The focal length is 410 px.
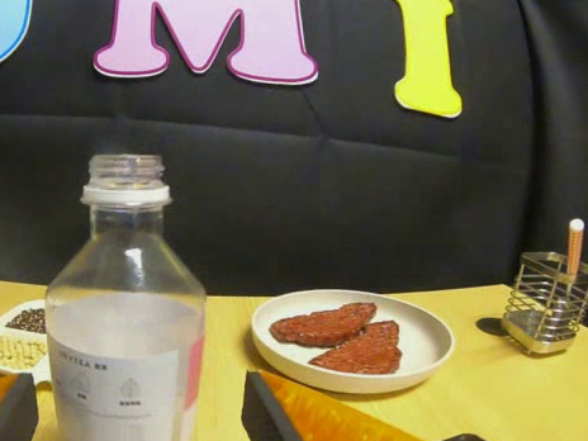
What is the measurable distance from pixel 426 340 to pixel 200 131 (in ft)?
1.418

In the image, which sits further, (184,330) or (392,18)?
(392,18)

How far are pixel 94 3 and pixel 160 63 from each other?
0.158 meters

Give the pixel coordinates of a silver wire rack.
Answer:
[546,302]

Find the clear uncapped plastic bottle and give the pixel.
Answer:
(126, 333)

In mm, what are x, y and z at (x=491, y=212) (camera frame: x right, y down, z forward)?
(409, -15, 777)

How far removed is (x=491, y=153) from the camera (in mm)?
753

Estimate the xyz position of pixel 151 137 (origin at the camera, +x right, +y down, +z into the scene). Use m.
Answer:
(-0.198, -0.137, 0.556)

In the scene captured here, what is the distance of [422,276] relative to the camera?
2.457ft

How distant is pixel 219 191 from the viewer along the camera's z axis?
1.969 feet

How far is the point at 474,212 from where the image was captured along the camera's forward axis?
0.761 meters

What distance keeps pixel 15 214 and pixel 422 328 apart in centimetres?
57.6

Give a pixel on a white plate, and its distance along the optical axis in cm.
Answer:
[352,340], 37.8 cm

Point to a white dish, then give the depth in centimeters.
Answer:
(10,342), 26.7 centimeters

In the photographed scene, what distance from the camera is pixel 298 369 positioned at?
297 millimetres

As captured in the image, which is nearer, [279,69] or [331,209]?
[279,69]

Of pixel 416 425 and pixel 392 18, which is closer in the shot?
pixel 416 425

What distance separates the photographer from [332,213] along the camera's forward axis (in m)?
0.662

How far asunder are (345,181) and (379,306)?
261 millimetres

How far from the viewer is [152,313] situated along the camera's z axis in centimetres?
12.0

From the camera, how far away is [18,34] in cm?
46.3
